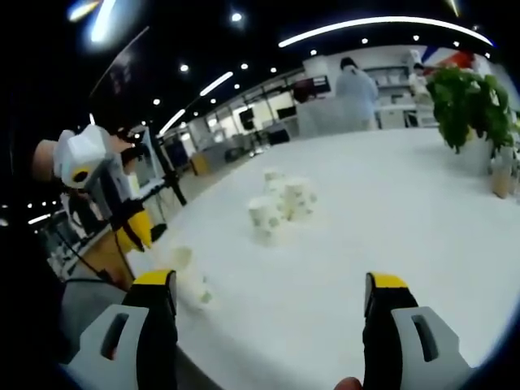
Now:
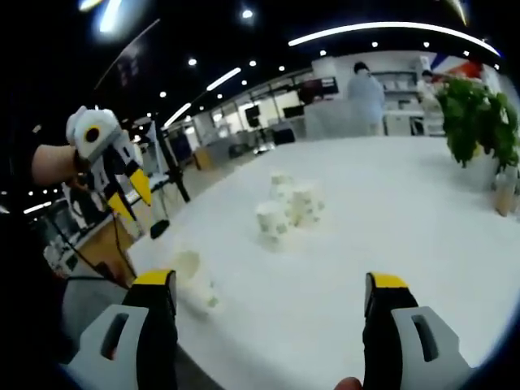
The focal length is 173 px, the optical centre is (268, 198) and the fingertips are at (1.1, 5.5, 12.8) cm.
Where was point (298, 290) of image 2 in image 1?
[292, 283]
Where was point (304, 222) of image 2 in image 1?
[296, 215]
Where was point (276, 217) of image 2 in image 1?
[268, 211]
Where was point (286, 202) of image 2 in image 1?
[278, 197]
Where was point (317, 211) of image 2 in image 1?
[309, 204]
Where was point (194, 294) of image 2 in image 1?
[188, 290]
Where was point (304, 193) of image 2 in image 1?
[296, 187]
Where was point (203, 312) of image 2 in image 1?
[196, 308]
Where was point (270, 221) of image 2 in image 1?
[263, 215]
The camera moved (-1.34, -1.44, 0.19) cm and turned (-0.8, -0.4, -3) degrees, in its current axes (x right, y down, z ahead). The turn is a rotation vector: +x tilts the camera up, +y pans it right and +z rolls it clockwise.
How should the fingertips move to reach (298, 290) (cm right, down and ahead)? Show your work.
In image 1: (292, 283)
Lens distortion: too large to triangulate
Depth by eye: about 22.2 cm
Right of the camera: about 4.3 cm
Down from the camera: about 13.4 cm
Offset = (right, down, depth) - fingertips = (4.3, 13.4, 22.2) - (1.1, 5.5, 12.8) = (3.2, 7.9, 9.4) cm
Between the fingers? no
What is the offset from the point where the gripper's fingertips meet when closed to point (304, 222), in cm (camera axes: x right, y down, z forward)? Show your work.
In image 1: (296, 215)
Lens distortion: small
With the camera's turn undone = (296, 215) rotated by (0.8, 0.4, 3) degrees = (296, 214)
Disparity in x = 296 - 304 = -8 px, too small to triangulate
Depth by eye: about 34.2 cm
Right of the camera: about 7.2 cm
Down from the camera: about 4.9 cm
Offset = (right, down, depth) - fingertips = (7.2, 4.9, 34.2) - (1.1, 5.5, 12.8) = (6.1, -0.6, 21.4) cm
Between the fingers? no
